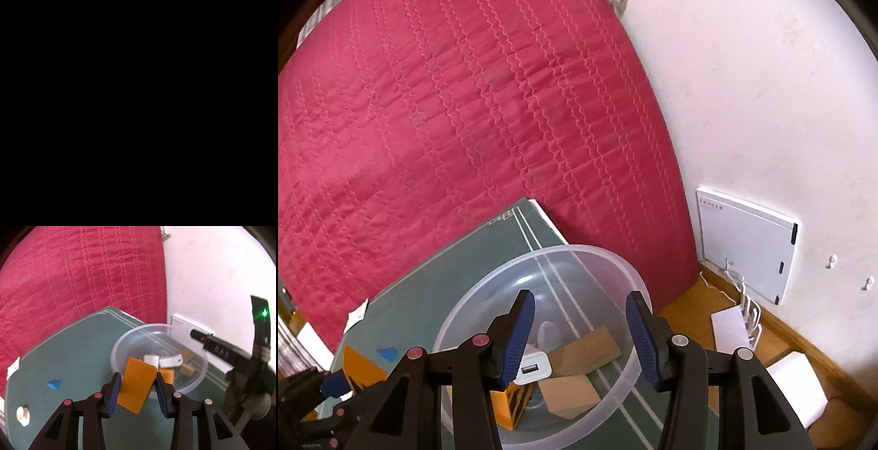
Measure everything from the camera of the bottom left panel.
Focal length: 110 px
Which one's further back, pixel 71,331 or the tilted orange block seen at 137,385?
pixel 71,331
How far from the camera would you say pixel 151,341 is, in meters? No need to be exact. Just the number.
0.31
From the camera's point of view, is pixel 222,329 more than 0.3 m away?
yes
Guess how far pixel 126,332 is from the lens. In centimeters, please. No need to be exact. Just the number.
29
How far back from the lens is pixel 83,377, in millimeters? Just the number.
234
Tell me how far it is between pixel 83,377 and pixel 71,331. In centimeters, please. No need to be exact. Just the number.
28
